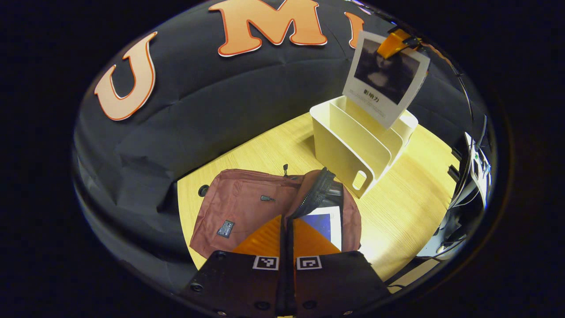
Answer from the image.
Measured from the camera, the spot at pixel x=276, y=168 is 464 millimeters away.
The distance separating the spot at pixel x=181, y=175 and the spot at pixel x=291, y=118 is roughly 551 millimeters.
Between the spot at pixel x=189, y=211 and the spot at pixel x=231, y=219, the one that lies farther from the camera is the spot at pixel x=189, y=211.
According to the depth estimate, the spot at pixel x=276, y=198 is 319 millimeters from the camera.
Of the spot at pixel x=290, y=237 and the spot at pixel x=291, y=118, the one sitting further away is the spot at pixel x=291, y=118.
